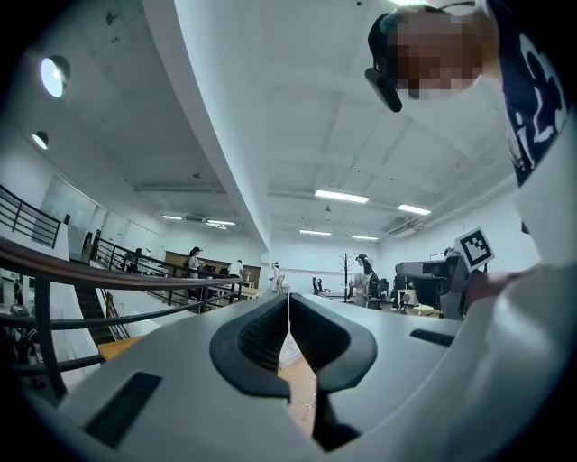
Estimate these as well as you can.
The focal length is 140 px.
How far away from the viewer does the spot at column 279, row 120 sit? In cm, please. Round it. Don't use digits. Two hundred nineteen centimetres.
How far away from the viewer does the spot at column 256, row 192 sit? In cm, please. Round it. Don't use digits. Two hundred eighty-two centimetres.
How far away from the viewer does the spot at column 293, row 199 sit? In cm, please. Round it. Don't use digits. Four hundred forty-one centimetres.
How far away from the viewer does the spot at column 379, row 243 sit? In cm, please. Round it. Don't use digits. Six hundred twenty-six centimetres.
